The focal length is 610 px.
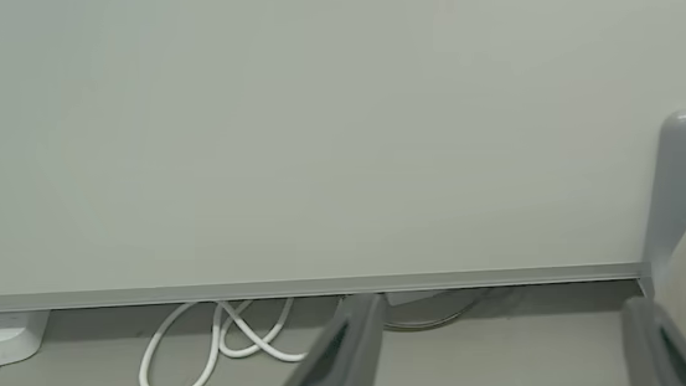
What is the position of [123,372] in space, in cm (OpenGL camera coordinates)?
(-22.2, -18.7, -67.7)

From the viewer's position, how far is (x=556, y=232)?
55.5cm

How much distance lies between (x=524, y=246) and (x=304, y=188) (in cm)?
21.0

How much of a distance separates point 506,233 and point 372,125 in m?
0.160

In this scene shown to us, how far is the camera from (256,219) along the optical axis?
597 mm

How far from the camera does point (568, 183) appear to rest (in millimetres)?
528

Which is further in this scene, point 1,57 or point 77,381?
point 77,381

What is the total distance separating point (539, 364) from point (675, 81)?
0.981 ft

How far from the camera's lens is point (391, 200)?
22.26 inches

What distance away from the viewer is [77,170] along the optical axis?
0.598 m

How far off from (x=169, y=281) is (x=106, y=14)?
250mm

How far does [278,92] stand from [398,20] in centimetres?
11.4

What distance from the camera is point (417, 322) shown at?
0.656 metres

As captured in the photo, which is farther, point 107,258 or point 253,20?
point 107,258

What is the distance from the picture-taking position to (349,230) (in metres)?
0.587

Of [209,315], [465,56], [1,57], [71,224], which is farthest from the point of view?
[209,315]

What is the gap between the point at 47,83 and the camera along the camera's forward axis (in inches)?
22.07

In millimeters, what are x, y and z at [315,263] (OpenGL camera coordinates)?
(-26, -69, -612)

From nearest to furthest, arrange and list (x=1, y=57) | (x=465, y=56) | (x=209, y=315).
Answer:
(x=465, y=56) → (x=1, y=57) → (x=209, y=315)

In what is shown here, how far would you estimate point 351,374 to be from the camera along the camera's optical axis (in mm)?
85

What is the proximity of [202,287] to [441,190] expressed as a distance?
0.260 m

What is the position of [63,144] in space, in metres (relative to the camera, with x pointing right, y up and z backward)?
(-0.226, 0.036, -0.588)
